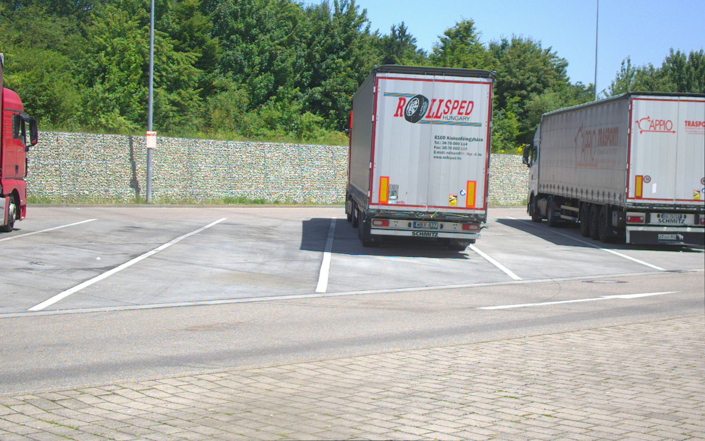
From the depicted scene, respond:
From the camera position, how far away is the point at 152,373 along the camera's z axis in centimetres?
1006

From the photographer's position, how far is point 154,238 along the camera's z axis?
2869 cm

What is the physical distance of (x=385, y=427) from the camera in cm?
753

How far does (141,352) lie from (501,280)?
38.4ft

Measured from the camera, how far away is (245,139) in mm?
52490

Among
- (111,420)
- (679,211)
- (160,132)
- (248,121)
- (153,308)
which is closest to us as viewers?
(111,420)

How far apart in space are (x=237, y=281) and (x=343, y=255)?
6.51m

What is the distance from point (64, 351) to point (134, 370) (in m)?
1.57

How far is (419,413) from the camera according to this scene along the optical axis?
795 centimetres

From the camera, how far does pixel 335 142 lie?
57.1 m

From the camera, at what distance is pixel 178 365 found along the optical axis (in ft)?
34.6

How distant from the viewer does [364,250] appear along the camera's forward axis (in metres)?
28.0

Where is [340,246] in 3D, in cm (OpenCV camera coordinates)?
(-23, 69, 2895)

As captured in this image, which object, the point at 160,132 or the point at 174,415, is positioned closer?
the point at 174,415

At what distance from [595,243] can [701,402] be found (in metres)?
25.3

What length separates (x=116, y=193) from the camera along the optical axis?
47.3 meters

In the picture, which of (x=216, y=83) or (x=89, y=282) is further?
(x=216, y=83)

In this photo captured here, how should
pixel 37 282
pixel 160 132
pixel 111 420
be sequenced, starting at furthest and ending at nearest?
pixel 160 132, pixel 37 282, pixel 111 420

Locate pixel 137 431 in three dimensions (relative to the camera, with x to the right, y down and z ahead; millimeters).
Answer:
(-1221, 1232, 7227)

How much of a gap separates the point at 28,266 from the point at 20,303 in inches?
195

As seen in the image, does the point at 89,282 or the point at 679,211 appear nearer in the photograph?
the point at 89,282

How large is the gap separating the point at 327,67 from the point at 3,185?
33422 mm

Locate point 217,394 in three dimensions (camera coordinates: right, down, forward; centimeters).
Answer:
(-88, 118, 842)
